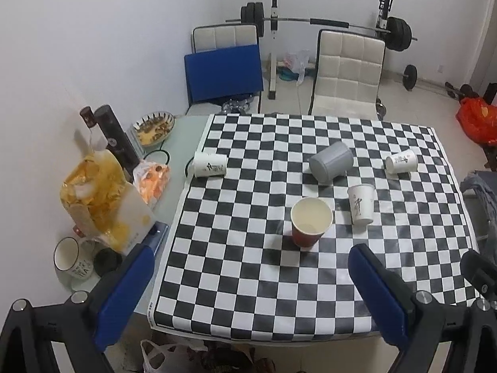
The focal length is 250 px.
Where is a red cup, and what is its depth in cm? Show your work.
Pixel: (311, 216)
Edge pixels: (292, 208), (323, 234)
Size in the image = √((323 - 292)² + (234 - 208)²) = 40 px
True size ≈ 8.3 cm
Depth = focal length × true size / size in the image = 250 × 8.3 / 40 = 51.9 cm
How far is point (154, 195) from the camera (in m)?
0.637
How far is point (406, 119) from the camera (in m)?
1.927
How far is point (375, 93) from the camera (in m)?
1.325
